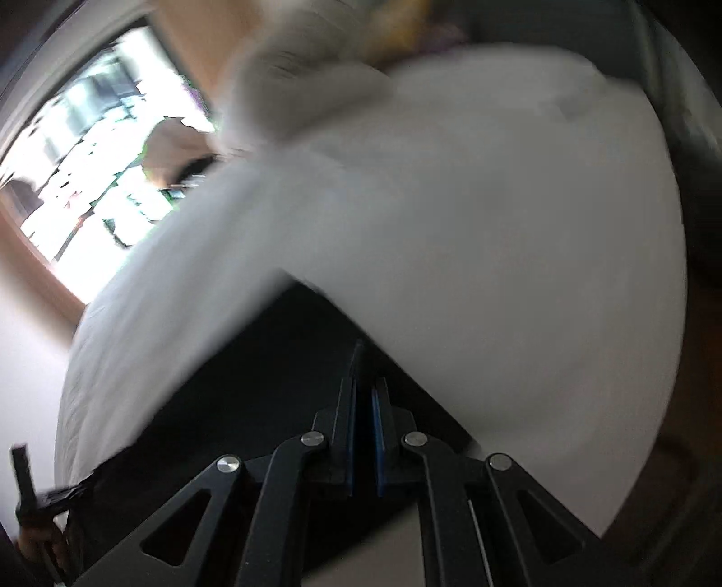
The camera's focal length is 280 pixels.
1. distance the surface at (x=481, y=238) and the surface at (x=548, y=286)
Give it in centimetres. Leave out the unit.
7.9
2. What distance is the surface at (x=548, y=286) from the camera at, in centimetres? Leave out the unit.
17.7
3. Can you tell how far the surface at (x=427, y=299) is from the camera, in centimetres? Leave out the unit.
21.0
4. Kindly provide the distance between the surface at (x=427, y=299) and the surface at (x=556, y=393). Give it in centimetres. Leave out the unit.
11.7
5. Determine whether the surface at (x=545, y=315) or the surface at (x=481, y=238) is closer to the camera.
surface at (x=545, y=315)
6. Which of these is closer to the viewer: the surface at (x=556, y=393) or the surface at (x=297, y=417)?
surface at (x=556, y=393)
